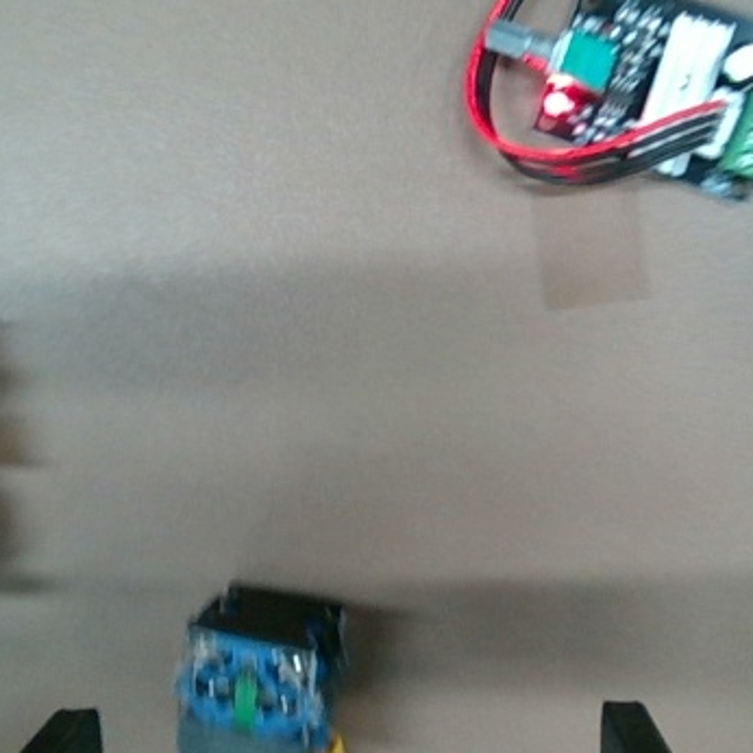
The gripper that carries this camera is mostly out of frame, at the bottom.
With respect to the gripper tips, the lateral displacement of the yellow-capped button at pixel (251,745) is 2.8 cm left.
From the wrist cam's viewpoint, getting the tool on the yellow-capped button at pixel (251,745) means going down.
